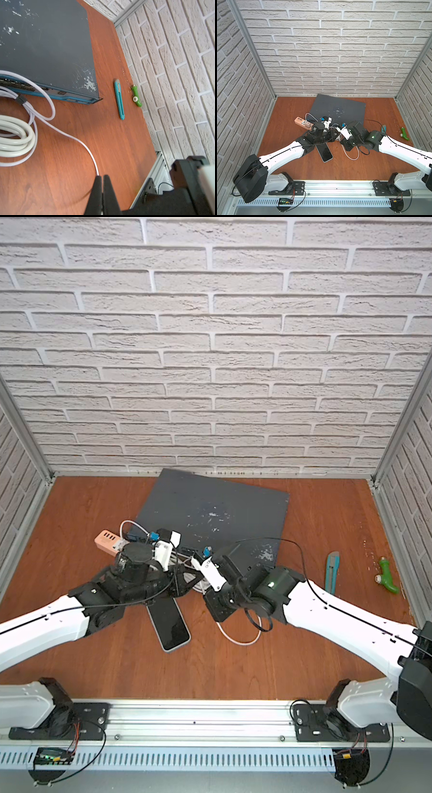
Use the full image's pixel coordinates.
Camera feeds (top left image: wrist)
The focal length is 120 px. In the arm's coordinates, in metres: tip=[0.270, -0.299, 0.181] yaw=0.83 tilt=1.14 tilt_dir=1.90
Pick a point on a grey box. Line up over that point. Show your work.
Grey box: at (26, 37)
Where the gripper would land: (30, 175)
Error right in the image ≈ -0.070 m
Error up in the image ≈ 0.200 m
Image right, in the arm's axes = (cos(yaw), sin(yaw)) = (cos(0.83), sin(0.83)) = (0.675, 0.738)
Image up, in the arm's axes = (-sin(yaw), cos(yaw)) = (-0.738, 0.675)
Move = error right × image right + error up × image up = -0.070 × (0.675, 0.738) + 0.200 × (-0.738, 0.675) = (-0.195, 0.083) m
Goal = tip + move = (0.270, -0.299) + (-0.195, 0.083) = (0.075, -0.216) m
Distance to move = √((-0.195)² + 0.083²) = 0.212 m
Lined up to begin with (within 0.02 m)? 0.212 ≥ 0.02, so no
